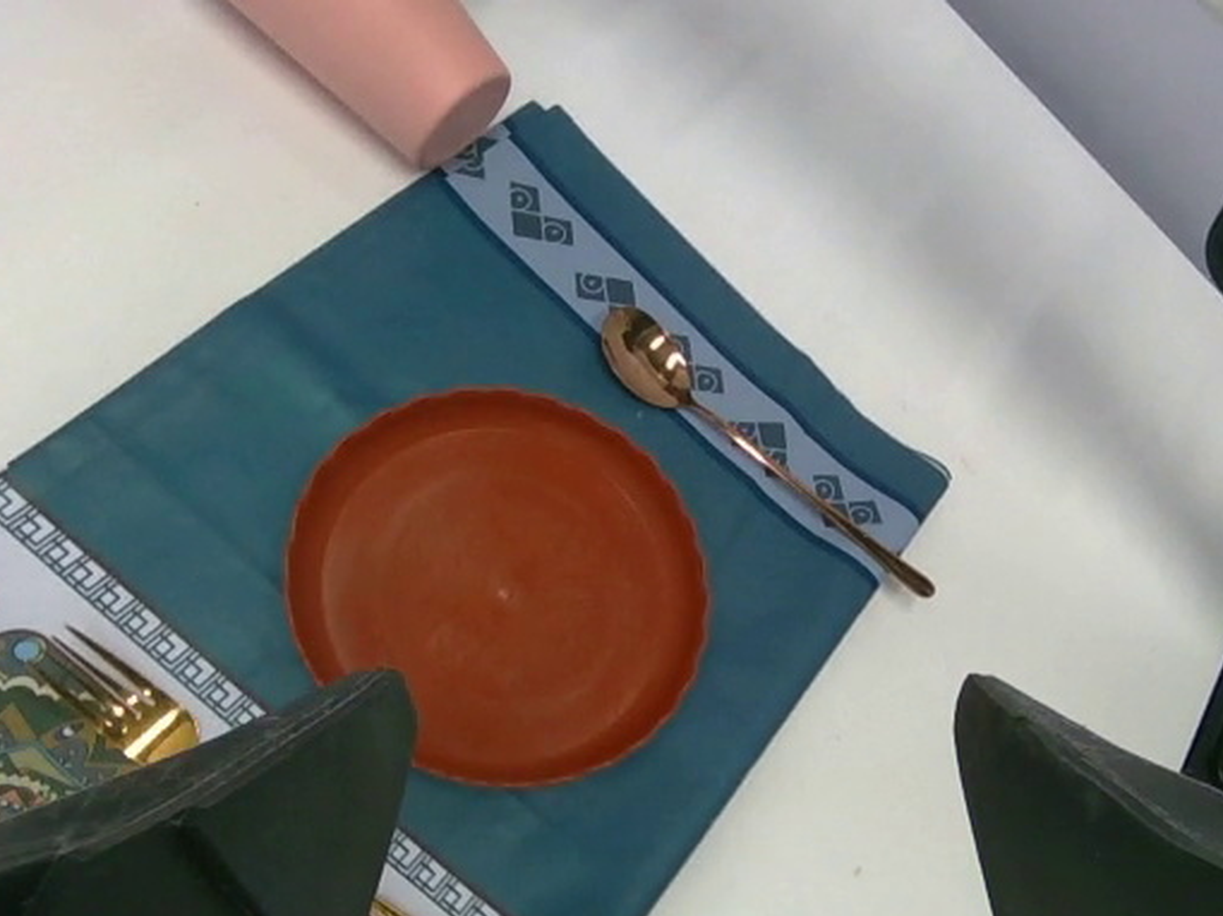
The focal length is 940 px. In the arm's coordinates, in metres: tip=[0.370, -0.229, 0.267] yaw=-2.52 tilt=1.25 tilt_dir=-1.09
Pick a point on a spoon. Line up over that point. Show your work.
Spoon: pixel (646, 360)
Spot straight below the gripper: (448, 813)
Gap right in the picture ≈ 0.070 m
Gap up in the picture ≈ 0.212 m
Picture right, in the arm's axes = (cos(yaw), sin(yaw)) = (cos(-2.52), sin(-2.52)) = (-0.813, -0.582)
Picture up, in the arm's axes = (-sin(yaw), cos(yaw)) = (0.582, -0.813)
Move = gap right * picture right + gap up * picture up = 0.070 * (-0.813, -0.582) + 0.212 * (0.582, -0.813) = (0.066, -0.213) m
Goal = tip + move = (0.370, -0.229) + (0.066, -0.213) = (0.436, -0.442) m
Distance to move = sqrt(0.066^2 + (-0.213)^2) = 0.223 m
Already lined up (within 0.02 m)? 0.223 >= 0.02, so no
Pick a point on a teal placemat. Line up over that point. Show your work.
Teal placemat: pixel (476, 281)
Spot straight below the gripper: (448, 813)
Gap right in the picture ≈ -0.012 m (as if seen from straight overhead; perspective puts the point's pixel right of the landing spot)
Gap up in the picture ≈ 0.246 m
Picture right, in the arm's axes = (cos(yaw), sin(yaw)) = (cos(-2.52), sin(-2.52)) = (-0.813, -0.582)
Picture up, in the arm's axes = (-sin(yaw), cos(yaw)) = (0.582, -0.813)
Move = gap right * picture right + gap up * picture up = -0.012 * (-0.813, -0.582) + 0.246 * (0.582, -0.813) = (0.153, -0.193) m
Goal = tip + move = (0.370, -0.229) + (0.153, -0.193) = (0.523, -0.422) m
Distance to move = sqrt(0.153^2 + (-0.193)^2) = 0.246 m
Already lined up (within 0.02 m)? 0.246 >= 0.02, so no
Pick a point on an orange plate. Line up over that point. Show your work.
Orange plate: pixel (492, 545)
Spot straight below the gripper: (448, 813)
Gap right in the picture ≈ 0.008 m
Gap up in the picture ≈ 0.115 m
Picture right, in the arm's axes = (cos(yaw), sin(yaw)) = (cos(-2.52), sin(-2.52)) = (-0.813, -0.582)
Picture up, in the arm's axes = (-sin(yaw), cos(yaw)) = (0.582, -0.813)
Move = gap right * picture right + gap up * picture up = 0.008 * (-0.813, -0.582) + 0.115 * (0.582, -0.813) = (0.060, -0.098) m
Goal = tip + move = (0.370, -0.229) + (0.060, -0.098) = (0.430, -0.327) m
Distance to move = sqrt(0.060^2 + (-0.098)^2) = 0.115 m
Already lined up (within 0.02 m)? 0.115 >= 0.02, so no
